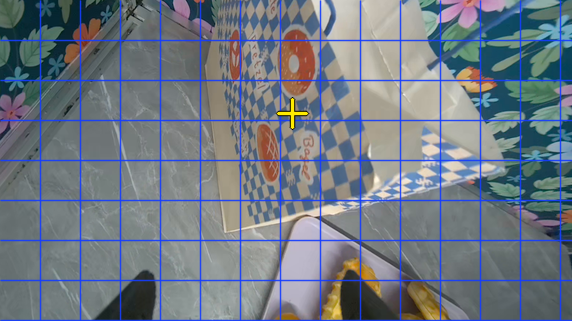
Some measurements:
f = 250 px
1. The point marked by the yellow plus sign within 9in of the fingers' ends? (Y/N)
Y
